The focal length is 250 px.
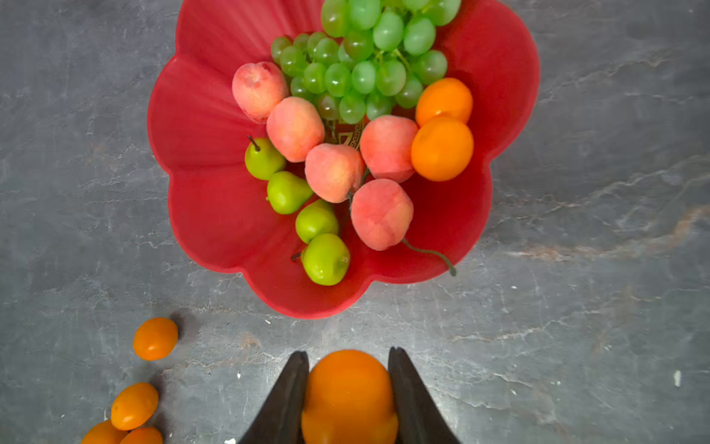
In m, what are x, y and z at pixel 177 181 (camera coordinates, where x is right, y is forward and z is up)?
(-0.125, 0.184, 0.027)

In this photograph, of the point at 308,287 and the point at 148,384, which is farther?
the point at 148,384

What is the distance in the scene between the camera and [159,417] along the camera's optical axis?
236 millimetres

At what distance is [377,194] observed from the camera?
0.14 metres

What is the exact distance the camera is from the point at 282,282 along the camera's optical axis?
168 millimetres

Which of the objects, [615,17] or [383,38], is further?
[615,17]

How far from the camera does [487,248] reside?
0.584 feet

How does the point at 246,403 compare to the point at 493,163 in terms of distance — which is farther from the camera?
the point at 246,403

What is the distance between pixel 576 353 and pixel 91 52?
52.1cm

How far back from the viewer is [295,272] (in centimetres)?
17.6

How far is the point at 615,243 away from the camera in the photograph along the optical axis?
0.16 m

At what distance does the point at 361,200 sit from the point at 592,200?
0.16 m

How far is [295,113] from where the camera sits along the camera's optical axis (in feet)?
0.56

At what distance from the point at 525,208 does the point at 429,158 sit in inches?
3.57

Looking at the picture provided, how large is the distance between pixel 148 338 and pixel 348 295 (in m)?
0.19

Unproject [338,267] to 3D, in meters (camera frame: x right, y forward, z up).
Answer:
(-0.006, 0.152, -0.026)

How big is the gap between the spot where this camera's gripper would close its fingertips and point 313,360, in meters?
0.13

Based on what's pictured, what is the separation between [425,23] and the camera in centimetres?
14.0

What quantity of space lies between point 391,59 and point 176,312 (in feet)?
0.89

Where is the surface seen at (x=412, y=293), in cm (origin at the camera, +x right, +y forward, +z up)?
(4.9, 18.8, -5.1)

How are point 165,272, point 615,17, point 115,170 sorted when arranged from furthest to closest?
point 115,170 > point 165,272 > point 615,17

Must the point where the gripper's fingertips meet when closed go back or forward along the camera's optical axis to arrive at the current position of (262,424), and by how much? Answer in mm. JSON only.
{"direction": "back", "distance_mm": 34}

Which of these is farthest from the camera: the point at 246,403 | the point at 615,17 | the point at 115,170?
the point at 115,170

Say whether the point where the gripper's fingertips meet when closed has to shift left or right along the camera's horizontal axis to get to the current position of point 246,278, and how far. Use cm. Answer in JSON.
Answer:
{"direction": "left", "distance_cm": 6.6}

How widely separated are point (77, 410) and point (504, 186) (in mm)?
454

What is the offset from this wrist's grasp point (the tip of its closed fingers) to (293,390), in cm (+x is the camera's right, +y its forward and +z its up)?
(-1.7, -2.2, 0.4)

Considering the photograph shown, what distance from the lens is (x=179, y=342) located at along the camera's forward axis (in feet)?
0.77
